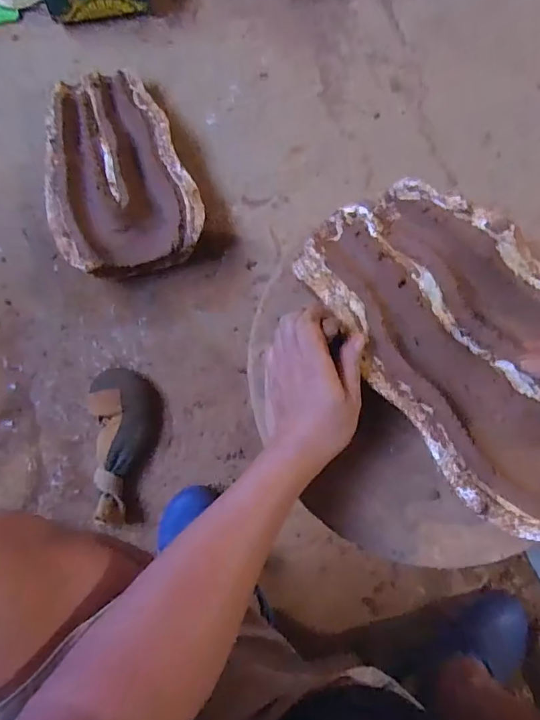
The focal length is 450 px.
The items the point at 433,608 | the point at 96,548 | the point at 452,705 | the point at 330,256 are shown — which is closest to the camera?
the point at 96,548

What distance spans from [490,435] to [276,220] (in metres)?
0.510

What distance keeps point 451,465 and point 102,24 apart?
91.4 cm

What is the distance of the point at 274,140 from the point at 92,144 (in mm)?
307

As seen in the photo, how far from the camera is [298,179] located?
0.790 meters

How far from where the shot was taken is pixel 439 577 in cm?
72.5

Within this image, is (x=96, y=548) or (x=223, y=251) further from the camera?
(x=223, y=251)

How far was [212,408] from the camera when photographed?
73.5 centimetres

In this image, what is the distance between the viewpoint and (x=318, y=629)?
0.686 m

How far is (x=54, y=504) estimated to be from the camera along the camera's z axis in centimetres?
69.6

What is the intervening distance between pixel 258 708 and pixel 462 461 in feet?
0.920

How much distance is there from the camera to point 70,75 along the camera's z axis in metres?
0.745

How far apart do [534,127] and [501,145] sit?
76 millimetres

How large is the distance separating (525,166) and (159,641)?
946 mm

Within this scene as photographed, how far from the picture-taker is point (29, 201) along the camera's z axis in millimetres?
763

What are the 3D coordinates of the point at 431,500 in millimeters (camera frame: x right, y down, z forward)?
(168, 146, 463)

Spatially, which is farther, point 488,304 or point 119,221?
point 119,221

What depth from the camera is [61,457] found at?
702 millimetres

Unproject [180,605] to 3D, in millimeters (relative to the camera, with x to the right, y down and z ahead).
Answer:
(-60, 165, 301)

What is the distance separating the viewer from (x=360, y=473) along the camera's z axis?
45.8cm

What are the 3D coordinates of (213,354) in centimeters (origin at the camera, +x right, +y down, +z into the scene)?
(-9.4, -0.9, 74.6)

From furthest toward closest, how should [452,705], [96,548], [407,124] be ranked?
[407,124], [452,705], [96,548]

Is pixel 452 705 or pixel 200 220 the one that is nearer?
pixel 452 705
